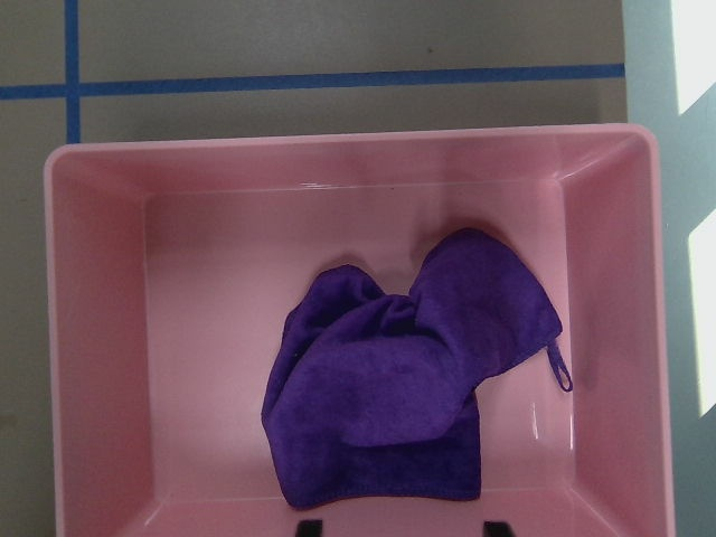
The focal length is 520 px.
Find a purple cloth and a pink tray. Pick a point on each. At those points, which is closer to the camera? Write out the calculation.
Purple cloth: at (369, 414), depth ≈ 32.9 cm
Pink tray: at (185, 245), depth ≈ 36.8 cm
Comparison: 32.9 < 36.8
Closer: purple cloth
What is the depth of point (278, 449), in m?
0.338
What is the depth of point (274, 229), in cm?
36.9
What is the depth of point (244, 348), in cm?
36.7
